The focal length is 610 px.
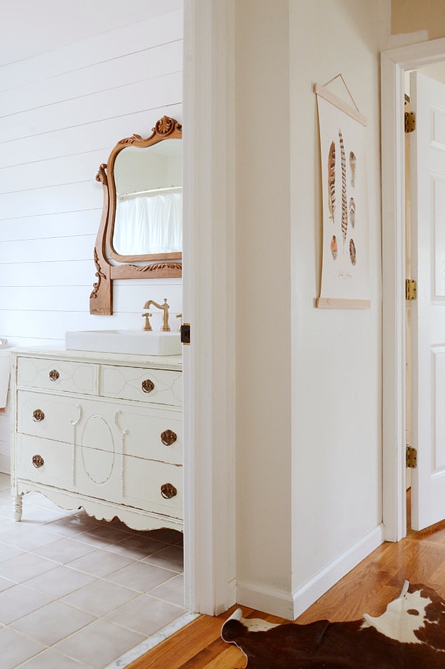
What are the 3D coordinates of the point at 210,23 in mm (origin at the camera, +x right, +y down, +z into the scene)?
(-40, -1010, 1988)

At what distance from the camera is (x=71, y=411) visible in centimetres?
276

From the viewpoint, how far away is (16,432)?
9.85ft

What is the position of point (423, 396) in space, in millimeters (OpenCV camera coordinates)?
(939, 289, 2867)

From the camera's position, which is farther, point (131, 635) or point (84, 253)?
point (84, 253)

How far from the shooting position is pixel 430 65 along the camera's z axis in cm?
270

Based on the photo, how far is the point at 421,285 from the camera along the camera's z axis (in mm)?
2859

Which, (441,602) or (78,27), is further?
(78,27)

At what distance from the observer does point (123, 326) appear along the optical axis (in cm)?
333

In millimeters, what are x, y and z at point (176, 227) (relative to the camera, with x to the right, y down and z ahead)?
(-233, -540, 3080)

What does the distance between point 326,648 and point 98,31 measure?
3.12 meters

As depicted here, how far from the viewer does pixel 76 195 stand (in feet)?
11.5

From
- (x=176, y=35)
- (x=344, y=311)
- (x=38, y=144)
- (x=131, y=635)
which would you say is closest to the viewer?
(x=131, y=635)

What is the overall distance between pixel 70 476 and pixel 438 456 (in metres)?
1.74

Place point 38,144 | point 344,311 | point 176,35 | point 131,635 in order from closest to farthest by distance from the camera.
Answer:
1. point 131,635
2. point 344,311
3. point 176,35
4. point 38,144

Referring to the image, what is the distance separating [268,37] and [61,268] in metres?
2.02

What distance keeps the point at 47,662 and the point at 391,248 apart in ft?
6.76

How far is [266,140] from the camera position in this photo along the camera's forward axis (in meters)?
2.02

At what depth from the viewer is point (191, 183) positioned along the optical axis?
203 cm

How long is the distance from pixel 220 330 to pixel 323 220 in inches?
21.8

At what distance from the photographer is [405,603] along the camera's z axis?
210 cm

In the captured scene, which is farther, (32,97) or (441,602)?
(32,97)

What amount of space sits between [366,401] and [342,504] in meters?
0.46
